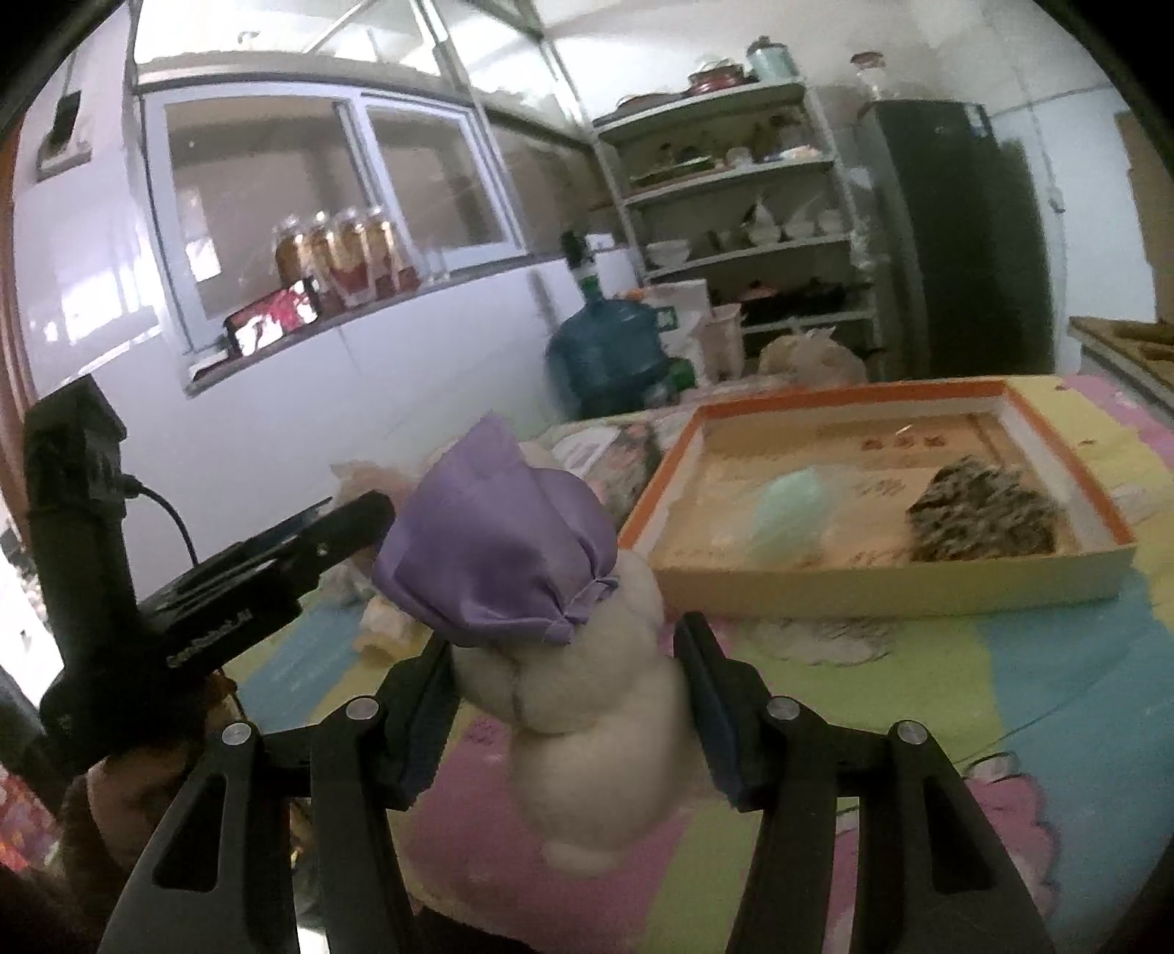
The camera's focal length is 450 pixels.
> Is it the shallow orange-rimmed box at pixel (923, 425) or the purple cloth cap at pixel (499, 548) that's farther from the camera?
The shallow orange-rimmed box
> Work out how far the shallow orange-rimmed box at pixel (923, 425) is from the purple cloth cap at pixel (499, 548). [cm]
36.4 centimetres
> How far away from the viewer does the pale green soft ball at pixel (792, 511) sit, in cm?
20.5 centimetres
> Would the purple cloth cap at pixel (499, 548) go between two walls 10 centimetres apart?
Yes
